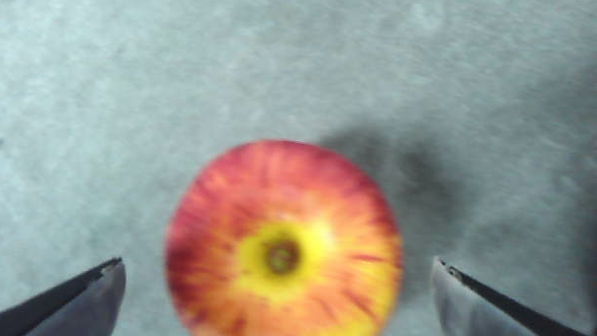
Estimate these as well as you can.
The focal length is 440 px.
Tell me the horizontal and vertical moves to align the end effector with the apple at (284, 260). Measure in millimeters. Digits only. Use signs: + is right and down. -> -1, -13
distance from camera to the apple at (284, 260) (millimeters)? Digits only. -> 115
